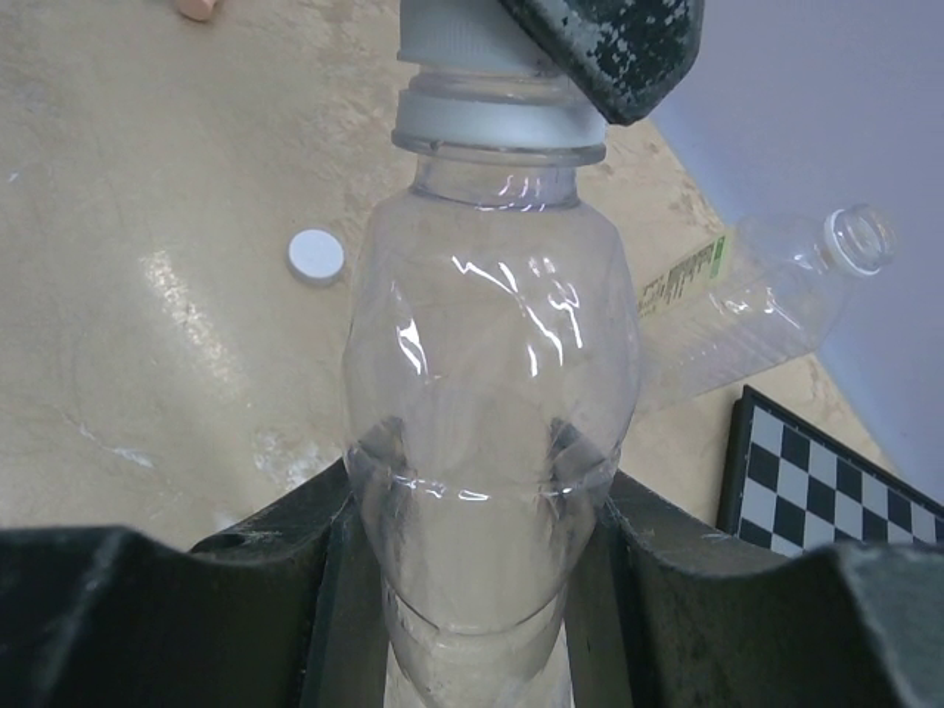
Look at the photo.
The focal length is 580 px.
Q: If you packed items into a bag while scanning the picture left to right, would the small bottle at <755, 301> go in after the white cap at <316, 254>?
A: Yes.
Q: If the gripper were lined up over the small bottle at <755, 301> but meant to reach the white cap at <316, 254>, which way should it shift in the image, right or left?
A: Left.
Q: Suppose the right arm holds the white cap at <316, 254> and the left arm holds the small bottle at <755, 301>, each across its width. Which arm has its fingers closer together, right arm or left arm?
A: Right arm.
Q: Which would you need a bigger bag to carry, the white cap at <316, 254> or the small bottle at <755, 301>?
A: The small bottle.
